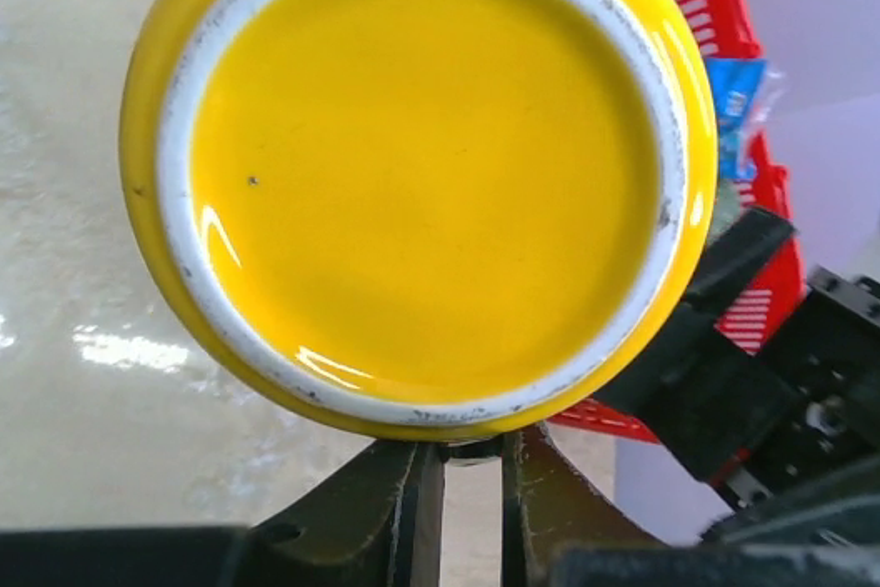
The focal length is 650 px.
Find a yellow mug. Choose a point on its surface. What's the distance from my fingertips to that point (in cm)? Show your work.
Where the fingertips would meet: at (474, 398), depth ≈ 14.8 cm
Yellow mug: at (417, 142), depth ≈ 8.3 cm
Ahead = object depth - fingertip depth = 8.3 - 14.8 = -6.5 cm
Right of the fingertips ≈ -0.4 cm
Down from the fingertips ≈ -4.3 cm
Straight-line distance = √(ahead² + right² + down²) = √((-6.5)² + (-0.4)² + (-4.3)²) = 7.8 cm
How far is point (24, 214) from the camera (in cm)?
32.7
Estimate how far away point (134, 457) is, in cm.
36.2
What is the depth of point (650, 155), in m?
0.084
